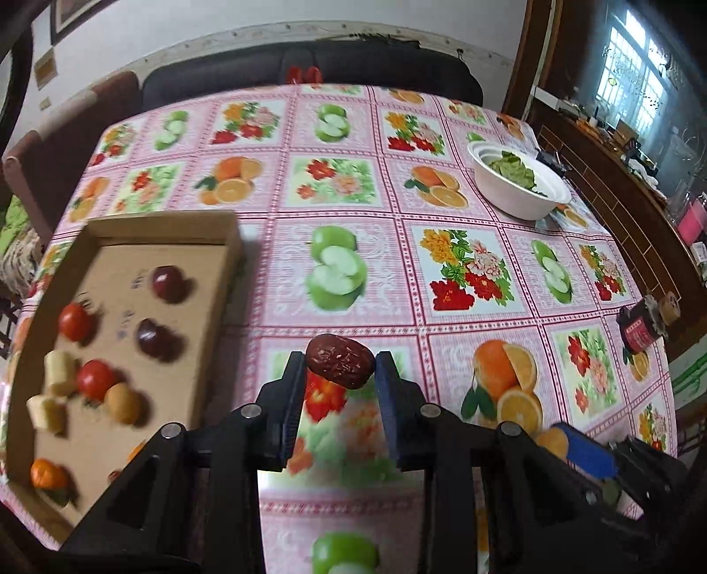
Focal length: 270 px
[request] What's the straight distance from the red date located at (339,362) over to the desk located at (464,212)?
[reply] 9.5 inches
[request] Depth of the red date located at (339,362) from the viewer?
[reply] 4.5 inches
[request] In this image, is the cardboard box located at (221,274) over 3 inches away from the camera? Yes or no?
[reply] Yes
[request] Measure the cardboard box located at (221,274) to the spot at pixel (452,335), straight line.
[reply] 6.9 inches
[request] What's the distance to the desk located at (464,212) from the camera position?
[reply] 10.7 inches
